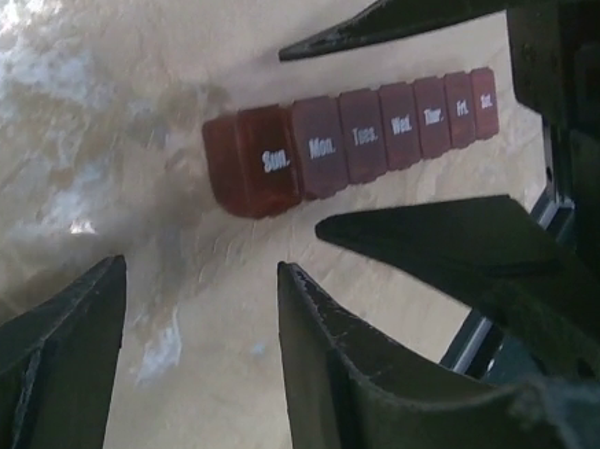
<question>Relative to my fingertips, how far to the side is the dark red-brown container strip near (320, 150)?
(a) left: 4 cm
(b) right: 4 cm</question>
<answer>(b) right: 4 cm</answer>
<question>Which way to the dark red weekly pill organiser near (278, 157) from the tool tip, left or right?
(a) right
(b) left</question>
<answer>(a) right</answer>
